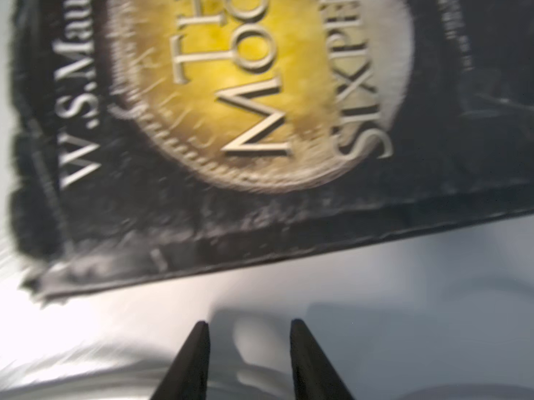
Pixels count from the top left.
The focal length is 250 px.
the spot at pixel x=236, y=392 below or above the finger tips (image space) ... below
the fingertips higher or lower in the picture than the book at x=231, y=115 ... lower
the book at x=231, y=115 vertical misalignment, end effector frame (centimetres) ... up: 7.0
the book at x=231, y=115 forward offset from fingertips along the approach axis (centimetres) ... 3.2
